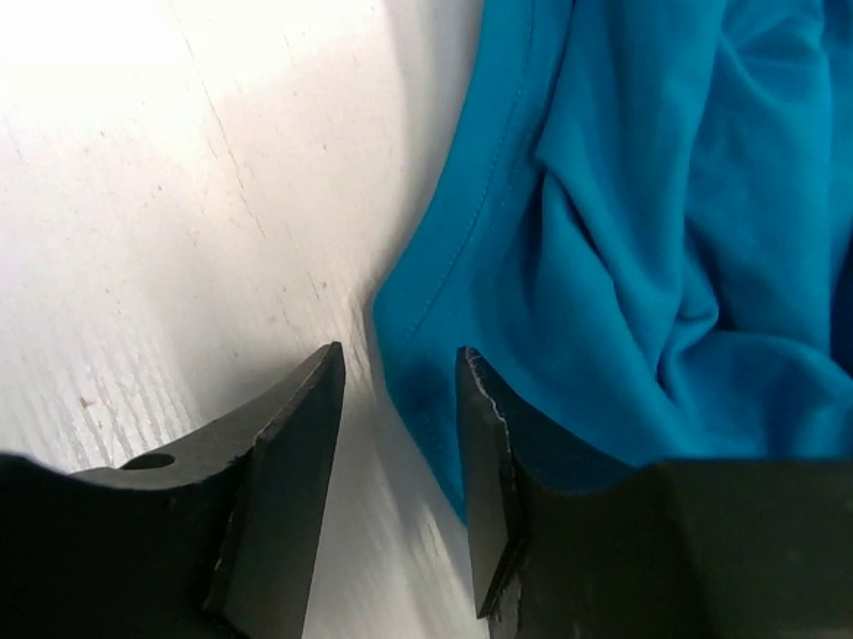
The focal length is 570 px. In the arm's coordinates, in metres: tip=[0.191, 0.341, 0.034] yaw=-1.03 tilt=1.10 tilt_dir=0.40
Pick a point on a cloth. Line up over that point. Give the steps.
Cloth: pixel (652, 231)
Where the gripper would land: (387, 364)
Gap right in the picture: about 0.062 m
Gap up in the picture: about 0.033 m
Picture right, in the arm's axes = (cos(yaw), sin(yaw)) = (cos(-1.03), sin(-1.03)) = (0.515, -0.857)
Picture up, in the arm's axes = (-sin(yaw), cos(yaw)) = (0.857, 0.515)
Move = gap right * picture right + gap up * picture up = 0.062 * (0.515, -0.857) + 0.033 * (0.857, 0.515) = (0.060, -0.036) m
New position = tip + move = (0.191, 0.341) + (0.060, -0.036) = (0.251, 0.305) m
Length of the move = sqrt(0.060^2 + (-0.036)^2) = 0.070 m
Lined up to begin with (within 0.02 m)? 0.070 >= 0.02, so no
